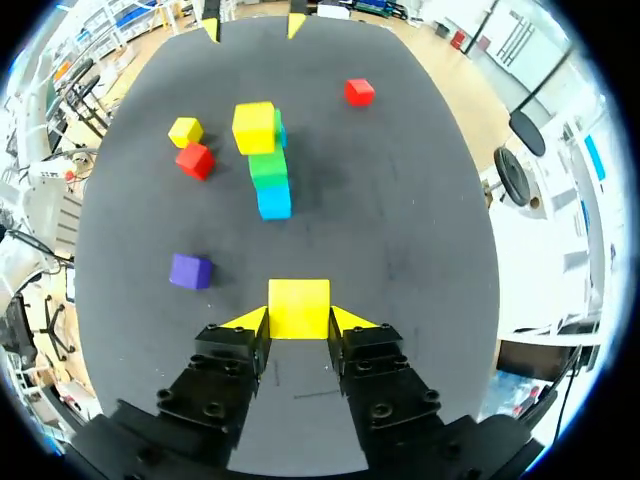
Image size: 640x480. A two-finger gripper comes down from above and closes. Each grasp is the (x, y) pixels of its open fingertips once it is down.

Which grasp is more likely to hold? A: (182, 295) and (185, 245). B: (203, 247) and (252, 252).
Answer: A

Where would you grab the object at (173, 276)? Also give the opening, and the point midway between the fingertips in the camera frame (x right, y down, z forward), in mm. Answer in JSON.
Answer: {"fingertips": [[180, 297], [217, 251]], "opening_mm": 67, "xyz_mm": [-111, 43, 194]}

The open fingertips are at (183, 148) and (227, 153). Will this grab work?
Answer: No

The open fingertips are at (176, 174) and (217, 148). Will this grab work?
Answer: Yes

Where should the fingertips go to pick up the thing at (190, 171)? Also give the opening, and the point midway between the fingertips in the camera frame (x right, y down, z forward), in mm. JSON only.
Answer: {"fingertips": [[182, 191], [214, 141]], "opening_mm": 75, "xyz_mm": [-128, -80, 220]}

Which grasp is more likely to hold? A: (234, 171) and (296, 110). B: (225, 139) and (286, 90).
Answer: A

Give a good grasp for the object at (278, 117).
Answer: [[228, 154], [289, 145]]

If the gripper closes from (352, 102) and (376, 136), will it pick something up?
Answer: No

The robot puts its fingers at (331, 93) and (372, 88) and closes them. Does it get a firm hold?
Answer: Yes

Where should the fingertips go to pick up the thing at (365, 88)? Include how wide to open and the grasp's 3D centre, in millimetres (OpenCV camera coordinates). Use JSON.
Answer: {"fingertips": [[339, 84], [376, 108]], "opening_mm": 70, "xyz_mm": [78, -205, 262]}

